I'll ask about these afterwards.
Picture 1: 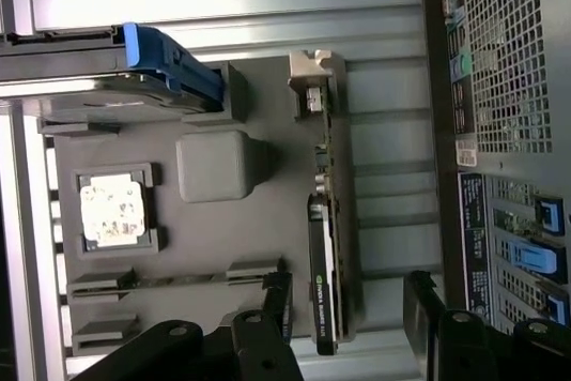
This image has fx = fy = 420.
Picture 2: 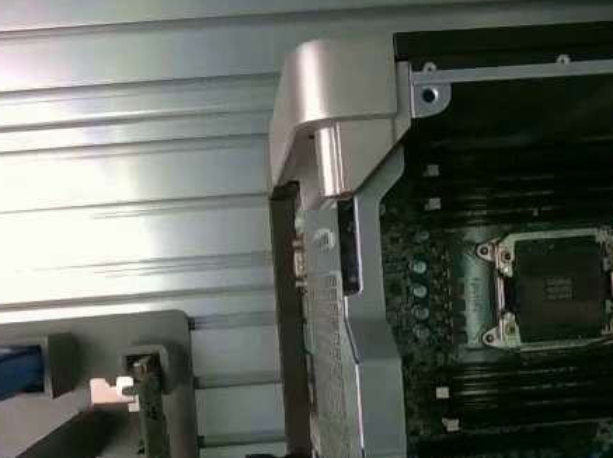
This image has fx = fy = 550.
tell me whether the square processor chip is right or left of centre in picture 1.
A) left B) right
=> A
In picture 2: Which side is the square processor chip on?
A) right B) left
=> A
